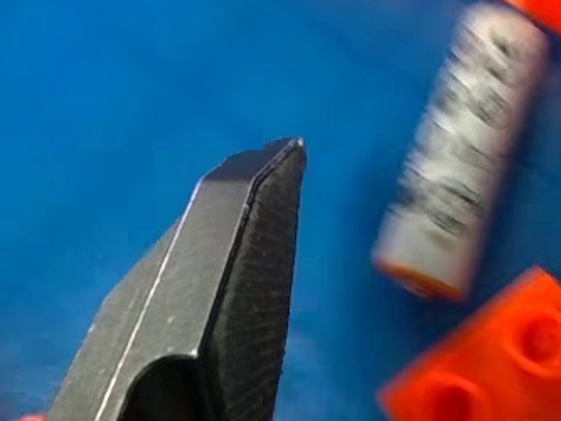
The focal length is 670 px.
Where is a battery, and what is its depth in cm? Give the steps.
Position in the image: (465, 140)
Endpoints: (413, 292), (510, 9)
Span in the image = √((510 − 413)² + (292 − 9)²) = 299 px
Physical span ≈ 5.7 cm
Distance from the camera = focal length × physical span ÷ span in the image = 670 × 5.7 ÷ 299 = 12.8 cm
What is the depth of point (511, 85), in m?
0.122
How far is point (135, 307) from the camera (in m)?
0.064
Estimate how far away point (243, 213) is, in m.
0.074
